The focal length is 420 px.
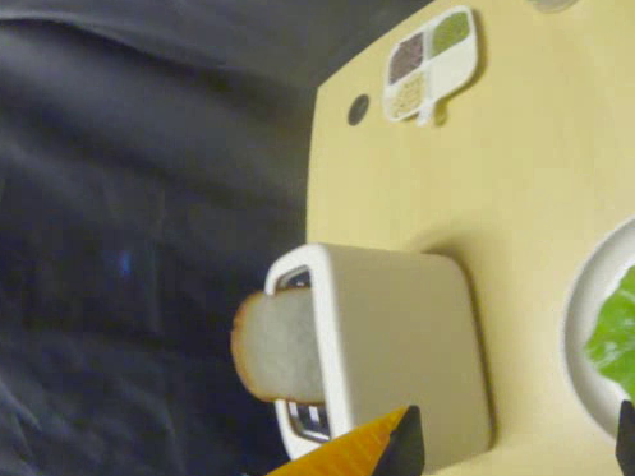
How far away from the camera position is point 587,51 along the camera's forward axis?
31.2cm

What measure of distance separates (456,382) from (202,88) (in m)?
0.801

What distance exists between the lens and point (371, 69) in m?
0.655

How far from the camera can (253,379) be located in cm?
32.3

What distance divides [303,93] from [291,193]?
0.244m

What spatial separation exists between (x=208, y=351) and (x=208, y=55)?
655 mm

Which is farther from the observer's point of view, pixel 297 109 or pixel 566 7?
pixel 297 109

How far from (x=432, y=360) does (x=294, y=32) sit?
72.1cm

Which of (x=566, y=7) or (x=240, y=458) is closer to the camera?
(x=566, y=7)

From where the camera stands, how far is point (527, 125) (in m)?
0.361

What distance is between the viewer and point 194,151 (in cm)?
82.6

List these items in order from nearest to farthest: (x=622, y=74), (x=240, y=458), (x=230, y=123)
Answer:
1. (x=622, y=74)
2. (x=240, y=458)
3. (x=230, y=123)

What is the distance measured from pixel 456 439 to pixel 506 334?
121mm

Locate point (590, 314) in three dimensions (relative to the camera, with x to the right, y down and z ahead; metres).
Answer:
(0.200, 0.068, 0.259)

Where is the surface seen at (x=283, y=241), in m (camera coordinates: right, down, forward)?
(-0.075, 0.008, 0.895)

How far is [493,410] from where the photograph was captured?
341 millimetres

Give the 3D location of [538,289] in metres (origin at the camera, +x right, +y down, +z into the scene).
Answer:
(0.188, 0.051, 0.321)

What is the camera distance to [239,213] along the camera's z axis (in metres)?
0.863

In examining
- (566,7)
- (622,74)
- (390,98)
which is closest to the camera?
(622,74)

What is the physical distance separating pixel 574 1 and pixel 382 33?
0.446m

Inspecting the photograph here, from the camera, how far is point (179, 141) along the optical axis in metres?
0.814

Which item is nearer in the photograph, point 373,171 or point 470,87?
point 470,87

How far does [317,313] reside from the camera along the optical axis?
0.984ft
